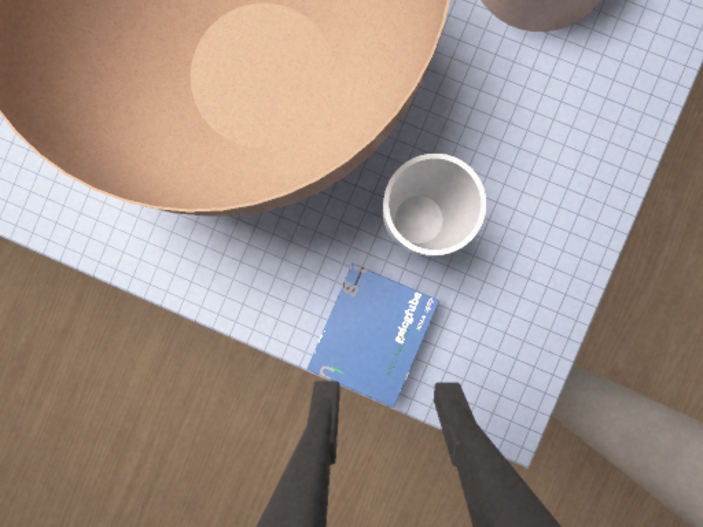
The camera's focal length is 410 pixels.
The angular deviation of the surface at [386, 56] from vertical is 39°.
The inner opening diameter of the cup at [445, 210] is 2.0 in.
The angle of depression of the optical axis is 88°.
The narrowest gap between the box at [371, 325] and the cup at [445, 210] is 0.9 in.
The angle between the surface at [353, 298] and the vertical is 90°.
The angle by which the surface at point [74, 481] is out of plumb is 90°.
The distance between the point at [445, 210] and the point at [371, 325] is 3.8 in.
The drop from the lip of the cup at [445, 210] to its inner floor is 2.8 in.
